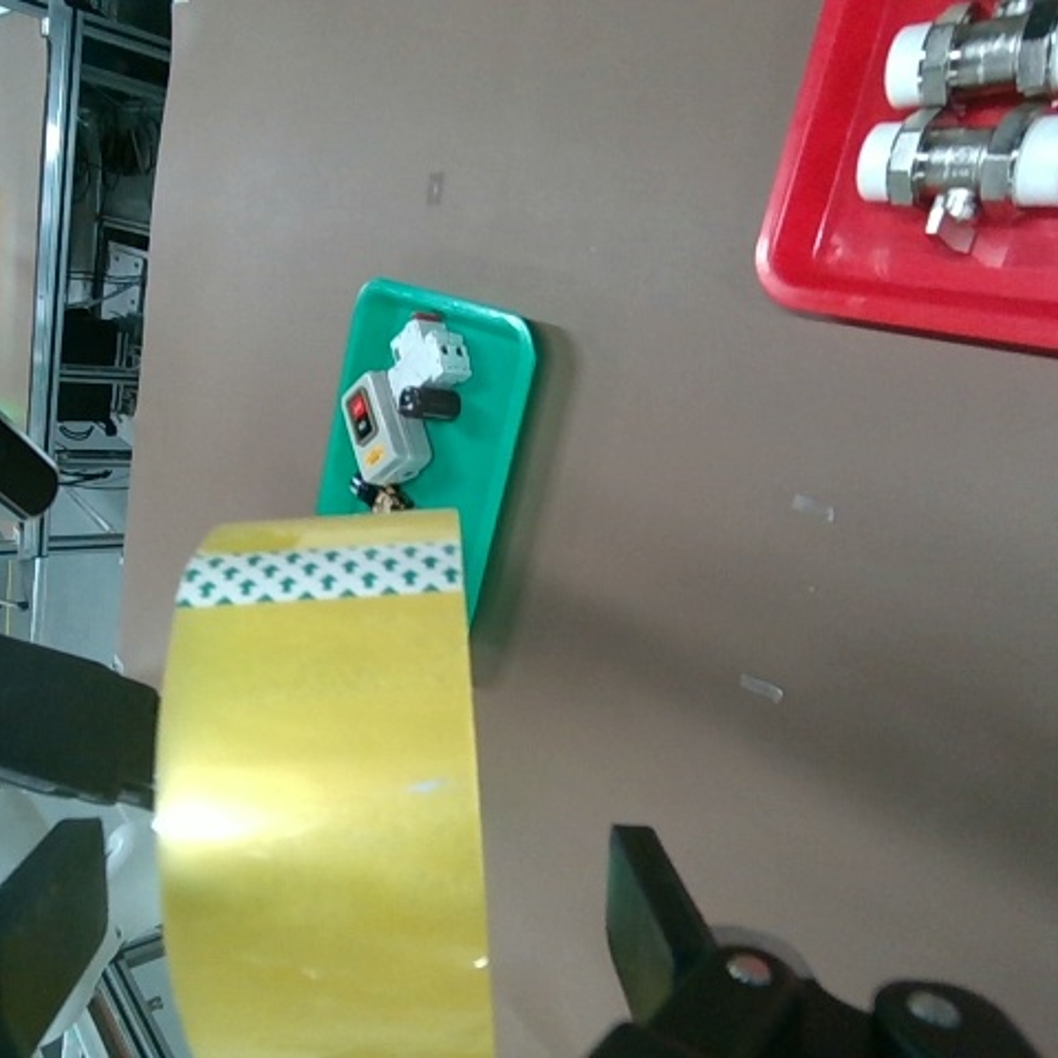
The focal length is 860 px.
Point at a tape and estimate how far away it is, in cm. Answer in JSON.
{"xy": [331, 818], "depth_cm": 11.3}
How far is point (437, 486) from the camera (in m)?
0.827
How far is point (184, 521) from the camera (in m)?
1.300
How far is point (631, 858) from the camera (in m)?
0.133
